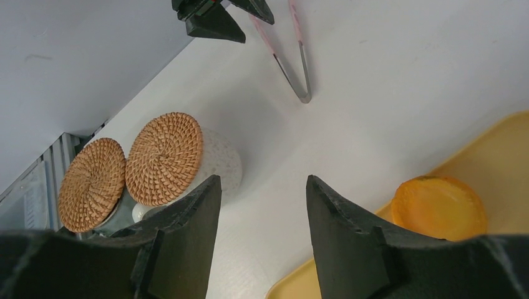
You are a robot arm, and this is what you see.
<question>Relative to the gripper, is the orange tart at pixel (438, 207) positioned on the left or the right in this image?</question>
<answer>right</answer>
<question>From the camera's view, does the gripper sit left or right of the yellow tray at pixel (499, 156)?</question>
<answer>left</answer>
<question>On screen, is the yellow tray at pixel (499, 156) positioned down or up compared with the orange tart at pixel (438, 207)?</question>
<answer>up</answer>
